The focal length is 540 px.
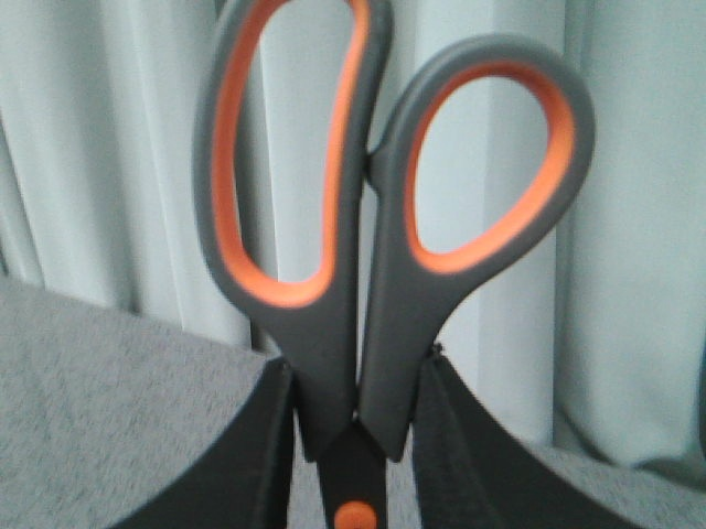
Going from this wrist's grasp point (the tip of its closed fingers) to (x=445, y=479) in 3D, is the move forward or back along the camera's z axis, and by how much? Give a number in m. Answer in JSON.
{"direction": "back", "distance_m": 0.037}

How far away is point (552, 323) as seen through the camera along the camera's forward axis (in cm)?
41.1

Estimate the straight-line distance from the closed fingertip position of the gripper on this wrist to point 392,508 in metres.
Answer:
0.295

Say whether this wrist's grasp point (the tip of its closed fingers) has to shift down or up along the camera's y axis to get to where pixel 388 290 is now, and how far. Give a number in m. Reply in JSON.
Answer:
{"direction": "up", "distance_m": 0.024}

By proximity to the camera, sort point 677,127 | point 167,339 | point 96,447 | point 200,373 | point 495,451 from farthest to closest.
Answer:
point 167,339
point 200,373
point 96,447
point 677,127
point 495,451

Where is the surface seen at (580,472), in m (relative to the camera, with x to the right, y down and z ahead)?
(0.167, 0.163, 0.406)

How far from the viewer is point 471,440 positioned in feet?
0.260

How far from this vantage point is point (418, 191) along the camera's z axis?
0.400 m

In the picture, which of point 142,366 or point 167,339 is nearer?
point 142,366

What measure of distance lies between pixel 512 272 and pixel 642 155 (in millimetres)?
113

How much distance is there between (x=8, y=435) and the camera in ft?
1.361

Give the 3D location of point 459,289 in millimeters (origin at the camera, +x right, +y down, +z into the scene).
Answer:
(21, 7, 111)

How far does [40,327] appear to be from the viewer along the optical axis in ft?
1.798

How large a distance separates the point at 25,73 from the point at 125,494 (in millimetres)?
383

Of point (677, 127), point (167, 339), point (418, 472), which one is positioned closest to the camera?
point (418, 472)

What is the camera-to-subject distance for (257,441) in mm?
81

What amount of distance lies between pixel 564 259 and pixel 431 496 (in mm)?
345

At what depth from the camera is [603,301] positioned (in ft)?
1.333

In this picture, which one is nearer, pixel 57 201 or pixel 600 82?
pixel 600 82

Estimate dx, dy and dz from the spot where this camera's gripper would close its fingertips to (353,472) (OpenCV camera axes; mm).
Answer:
(-1, 17, 3)

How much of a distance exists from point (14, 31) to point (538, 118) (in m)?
0.457

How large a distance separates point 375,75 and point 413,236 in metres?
0.033

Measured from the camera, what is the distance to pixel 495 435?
8.1 centimetres

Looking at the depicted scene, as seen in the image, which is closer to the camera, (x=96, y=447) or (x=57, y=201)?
(x=96, y=447)

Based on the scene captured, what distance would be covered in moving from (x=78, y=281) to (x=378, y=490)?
0.562 metres

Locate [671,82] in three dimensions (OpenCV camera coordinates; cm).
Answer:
(19.0, -10.4, 33.0)

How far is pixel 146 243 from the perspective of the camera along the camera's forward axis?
575 mm
